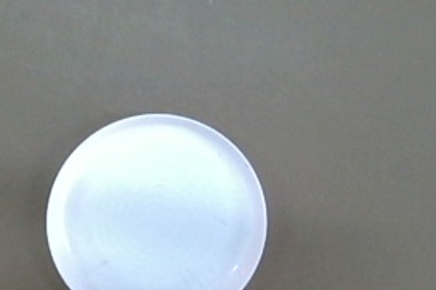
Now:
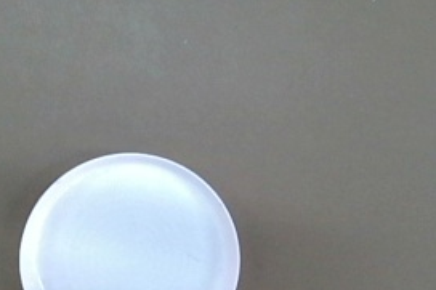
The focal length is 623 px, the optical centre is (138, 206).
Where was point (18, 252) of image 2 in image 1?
[45, 214]
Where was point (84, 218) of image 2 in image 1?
[110, 181]
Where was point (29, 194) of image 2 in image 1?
[56, 156]
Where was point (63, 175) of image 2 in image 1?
[89, 136]
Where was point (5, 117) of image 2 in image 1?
[31, 80]
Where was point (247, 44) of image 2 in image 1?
[273, 2]
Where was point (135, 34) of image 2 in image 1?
out of view
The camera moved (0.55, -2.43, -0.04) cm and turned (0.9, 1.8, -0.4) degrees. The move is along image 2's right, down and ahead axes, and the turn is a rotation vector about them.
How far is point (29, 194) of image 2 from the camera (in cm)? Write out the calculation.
In image 1: (56, 156)
Lens distortion: small
Corrected for the turn = (56, 156) rotated by (-0.9, -1.8, 0.4) degrees = (36, 165)
Shift in y = 165 - 194 = -29 px
Pixels from centre = 165 - 206 = -41 px
Depth = (focal length * move down - pixels from centre * move ahead) / shift = (623 * (-2.43) - (-41) * (-0.04)) / (-29) = (-1513.89 - 1.64) / (-29) = -1515.53 / (-29) = 52.3 cm
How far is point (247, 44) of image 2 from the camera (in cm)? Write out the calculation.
In image 1: (273, 2)
Lens distortion: small
Corrected for the turn = (273, 2) rotated by (-0.9, -1.8, 0.4) degrees = (253, 15)
Shift in y = 15 - 44 = -29 px
Pixels from centre = 15 - 206 = -191 px
Depth = (focal length * move down - pixels from centre * move ahead) / shift = (623 * (-2.43) - (-191) * (-0.04)) / (-29) = (-1513.89 - 7.64) / (-29) = -1521.53 / (-29) = 52.5 cm
